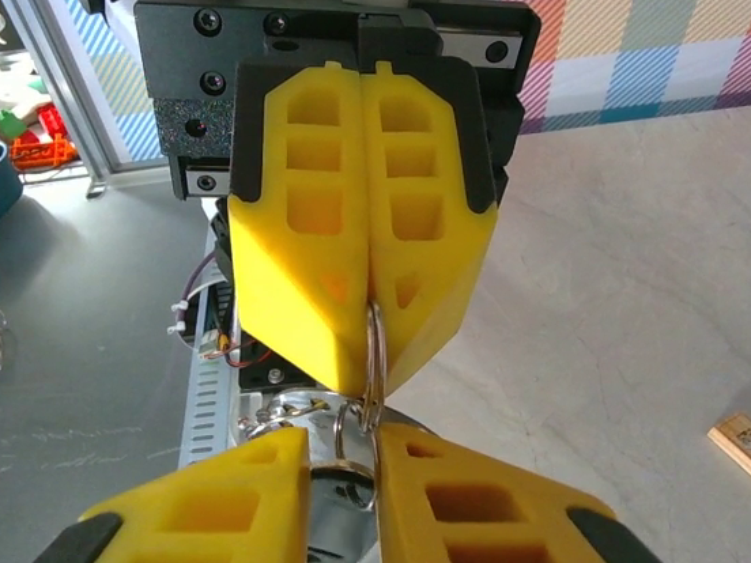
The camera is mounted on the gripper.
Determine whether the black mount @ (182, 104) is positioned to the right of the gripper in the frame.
No

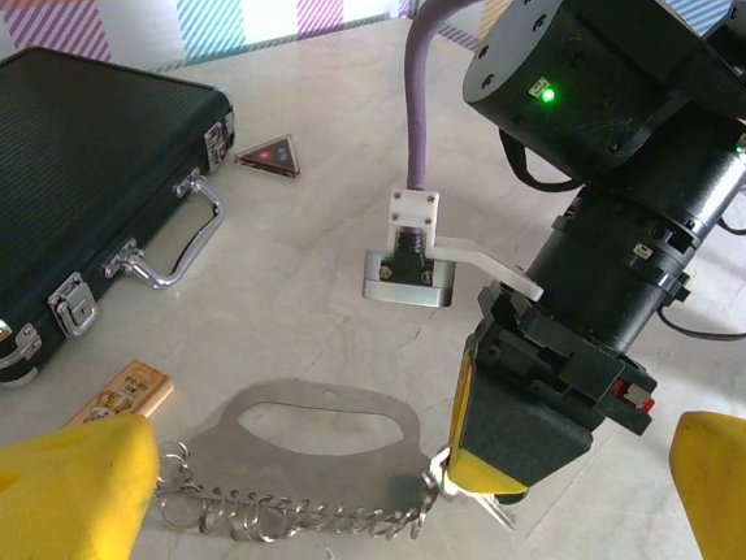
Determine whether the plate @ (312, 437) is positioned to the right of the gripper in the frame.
No

